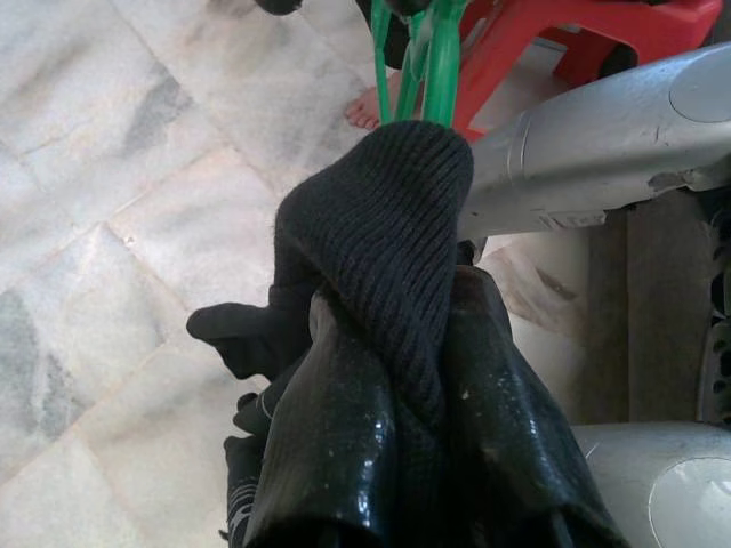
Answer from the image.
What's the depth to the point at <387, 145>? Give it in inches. Maybe 3.1 inches.
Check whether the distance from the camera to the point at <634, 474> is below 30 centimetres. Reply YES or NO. YES
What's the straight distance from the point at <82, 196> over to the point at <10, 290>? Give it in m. 0.189 metres or so.
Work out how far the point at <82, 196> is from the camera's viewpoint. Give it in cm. Close to 78.6 centimetres.
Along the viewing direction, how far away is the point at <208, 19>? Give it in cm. Close to 91.8 centimetres.
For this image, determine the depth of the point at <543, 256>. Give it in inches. Looks like 36.0 inches.
